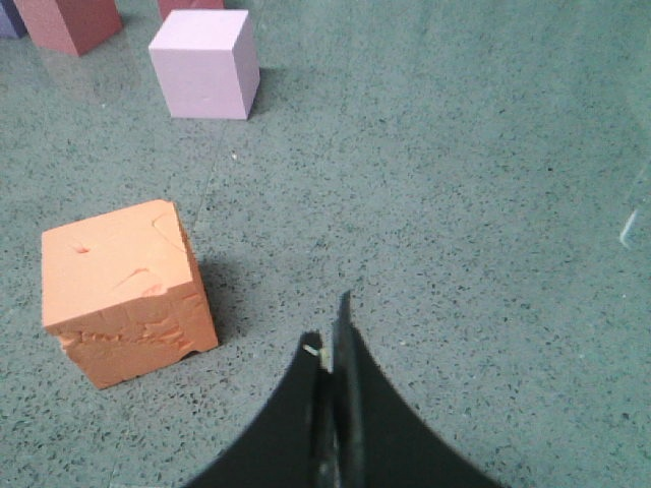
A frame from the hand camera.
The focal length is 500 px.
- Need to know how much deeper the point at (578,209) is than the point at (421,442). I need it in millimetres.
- 252 millimetres
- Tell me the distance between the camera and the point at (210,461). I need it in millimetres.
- 229 millimetres
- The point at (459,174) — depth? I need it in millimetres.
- 350 millimetres
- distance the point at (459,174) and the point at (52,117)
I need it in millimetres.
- 330 millimetres
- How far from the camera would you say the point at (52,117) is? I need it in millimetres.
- 417 millimetres
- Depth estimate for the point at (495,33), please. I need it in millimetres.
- 482 millimetres
